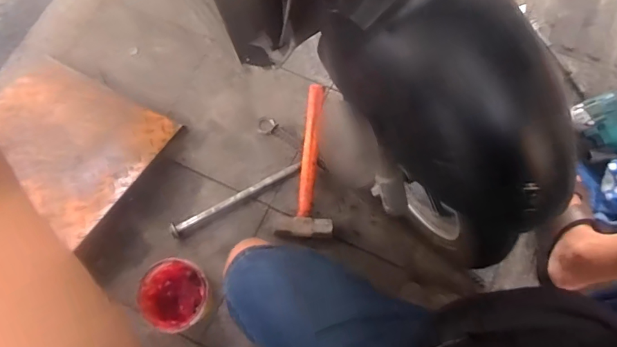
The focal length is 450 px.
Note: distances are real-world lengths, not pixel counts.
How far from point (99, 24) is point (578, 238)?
3.624 ft

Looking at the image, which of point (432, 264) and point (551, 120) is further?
point (432, 264)

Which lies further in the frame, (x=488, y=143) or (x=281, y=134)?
(x=281, y=134)

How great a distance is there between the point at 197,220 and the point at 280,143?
0.778ft

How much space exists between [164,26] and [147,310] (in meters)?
0.618

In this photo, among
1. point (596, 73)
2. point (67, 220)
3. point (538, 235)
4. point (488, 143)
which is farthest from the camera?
point (596, 73)

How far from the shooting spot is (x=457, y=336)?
41.7 centimetres

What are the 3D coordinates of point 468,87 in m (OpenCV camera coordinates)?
(0.160, -0.086, 0.452)

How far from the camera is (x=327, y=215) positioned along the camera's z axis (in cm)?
92.8

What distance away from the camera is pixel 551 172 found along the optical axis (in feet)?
1.548

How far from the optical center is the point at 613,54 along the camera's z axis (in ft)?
3.336

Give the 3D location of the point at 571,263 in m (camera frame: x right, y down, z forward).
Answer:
(0.465, 0.159, 0.801)

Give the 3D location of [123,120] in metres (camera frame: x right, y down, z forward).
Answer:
(-0.391, -0.113, 0.962)

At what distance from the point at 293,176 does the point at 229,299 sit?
32.5 cm

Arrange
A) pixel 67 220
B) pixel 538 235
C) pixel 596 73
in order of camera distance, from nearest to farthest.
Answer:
1. pixel 67 220
2. pixel 538 235
3. pixel 596 73

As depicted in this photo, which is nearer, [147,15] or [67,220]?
[67,220]

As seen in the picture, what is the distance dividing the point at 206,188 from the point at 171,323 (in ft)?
0.923

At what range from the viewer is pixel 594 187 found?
914 millimetres

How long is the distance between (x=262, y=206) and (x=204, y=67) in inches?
13.40

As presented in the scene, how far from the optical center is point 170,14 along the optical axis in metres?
1.023

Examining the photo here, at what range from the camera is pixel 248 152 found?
98.1 cm

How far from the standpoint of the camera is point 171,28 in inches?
40.10

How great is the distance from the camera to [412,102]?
1.554 ft
